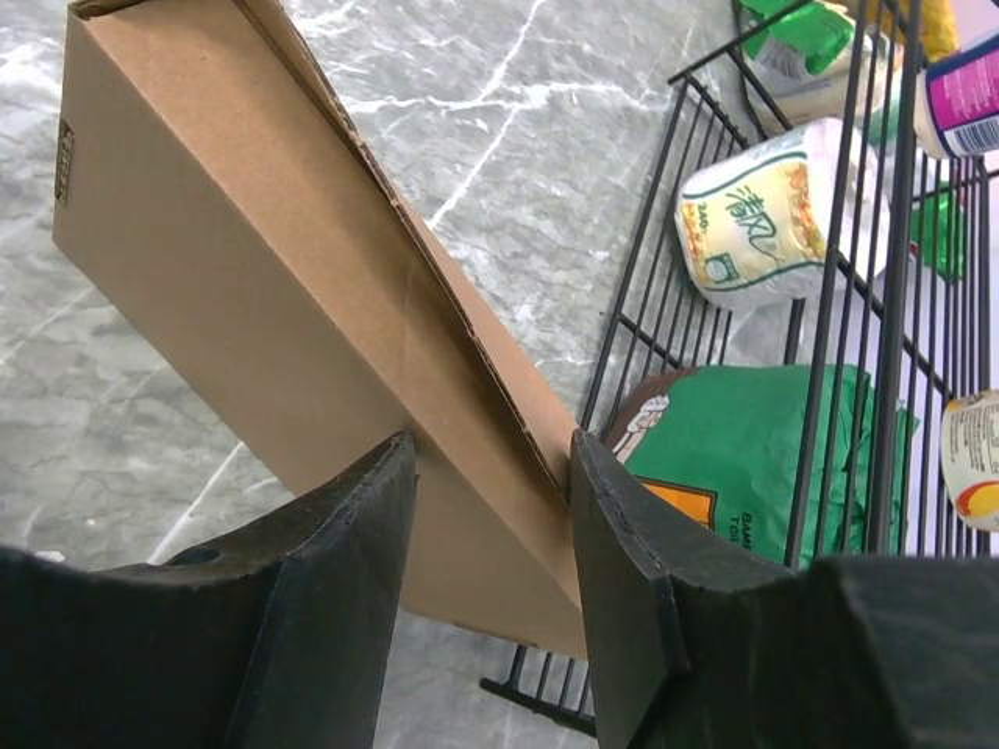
> Which vertical rule-of-thirds line is the green packet at (x=709, y=436) nearer to: right or left?
right
> A person stands in front of the camera, facing it. Which of their hands, right or left, is nearer to the box at (x=227, y=206)?
right
